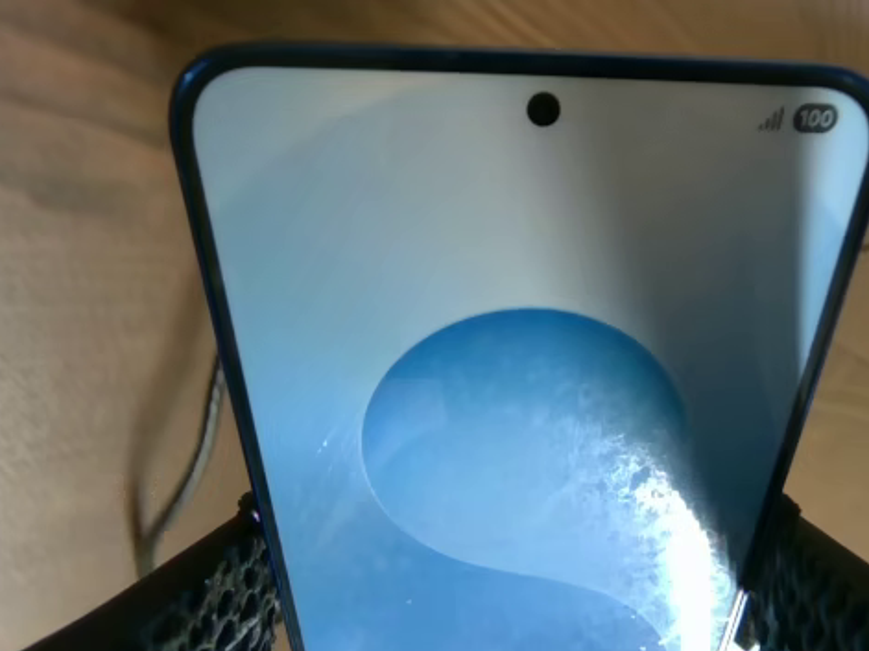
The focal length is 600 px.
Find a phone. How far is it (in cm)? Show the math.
Location: (528, 240)
Edges: (220, 350), (818, 368)
Size in pixels = √((818 − 220)² + (368 − 350)²) = 598 px
Physical size ≈ 7.4 cm
Depth = focal length × physical size ÷ size in pixels = 600 × 7.4 ÷ 598 = 7.4 cm
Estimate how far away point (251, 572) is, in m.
0.09
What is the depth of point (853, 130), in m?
0.06
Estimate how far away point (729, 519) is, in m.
0.09
